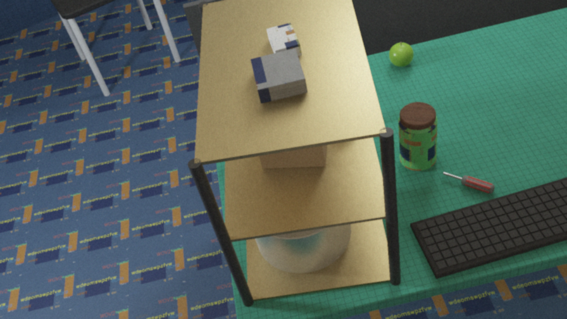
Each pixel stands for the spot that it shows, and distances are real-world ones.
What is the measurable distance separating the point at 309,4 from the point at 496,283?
120.7cm

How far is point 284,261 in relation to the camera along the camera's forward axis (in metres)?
1.171

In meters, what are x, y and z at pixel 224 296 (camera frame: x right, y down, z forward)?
(-0.196, 0.458, 2.055)

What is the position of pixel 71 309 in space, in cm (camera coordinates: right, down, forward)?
(-73.0, 51.6, 212.1)

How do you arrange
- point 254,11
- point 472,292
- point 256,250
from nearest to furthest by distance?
point 254,11
point 256,250
point 472,292

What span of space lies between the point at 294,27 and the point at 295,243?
387mm

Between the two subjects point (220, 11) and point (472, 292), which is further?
point (472, 292)

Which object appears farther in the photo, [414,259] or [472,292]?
[472,292]

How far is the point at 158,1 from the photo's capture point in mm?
2794

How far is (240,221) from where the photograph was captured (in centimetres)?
105.5

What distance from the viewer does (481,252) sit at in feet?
3.752

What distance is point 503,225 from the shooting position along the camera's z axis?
1179mm

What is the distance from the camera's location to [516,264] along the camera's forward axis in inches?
44.64

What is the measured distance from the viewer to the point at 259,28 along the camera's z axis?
43.66 inches

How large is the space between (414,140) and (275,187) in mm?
337

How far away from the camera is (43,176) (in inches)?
102.90

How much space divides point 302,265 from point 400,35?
95.2 centimetres

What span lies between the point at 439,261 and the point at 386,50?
35.75 inches

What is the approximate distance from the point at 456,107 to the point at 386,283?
1.662ft

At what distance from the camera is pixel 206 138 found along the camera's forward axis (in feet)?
3.046

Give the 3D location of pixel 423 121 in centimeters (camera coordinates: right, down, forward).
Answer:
(28.1, -7.6, 123.4)

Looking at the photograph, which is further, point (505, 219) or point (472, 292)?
point (472, 292)

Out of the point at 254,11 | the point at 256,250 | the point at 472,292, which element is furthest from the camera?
the point at 472,292
